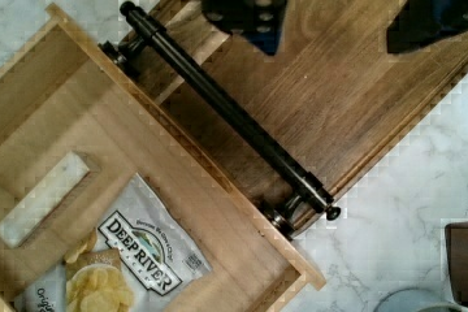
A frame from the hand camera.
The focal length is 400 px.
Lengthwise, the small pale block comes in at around 11 centimeters.
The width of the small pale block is 3 centimeters.
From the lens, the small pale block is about 42 centimeters away.
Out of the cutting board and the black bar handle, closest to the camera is the black bar handle.
